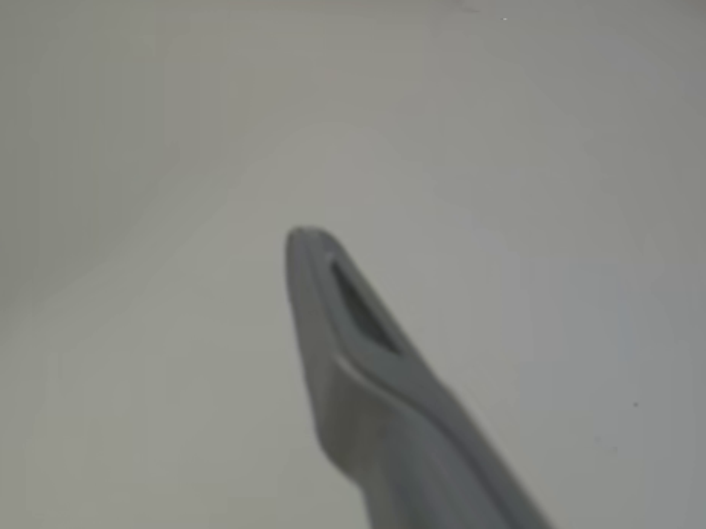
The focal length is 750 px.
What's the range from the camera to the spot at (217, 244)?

I'd estimate 60.1 cm.

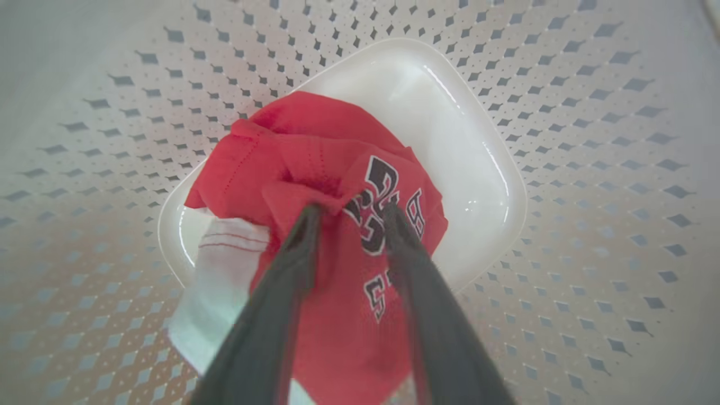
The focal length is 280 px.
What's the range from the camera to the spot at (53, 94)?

I'd estimate 8.9 cm.

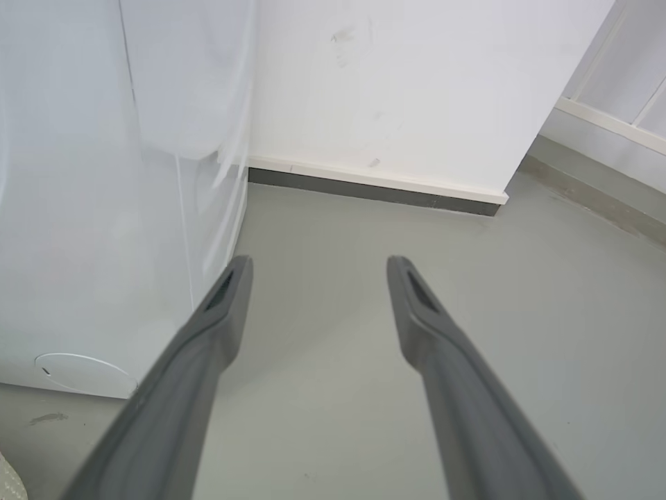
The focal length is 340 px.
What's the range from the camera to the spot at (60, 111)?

I'd estimate 17.5 cm.

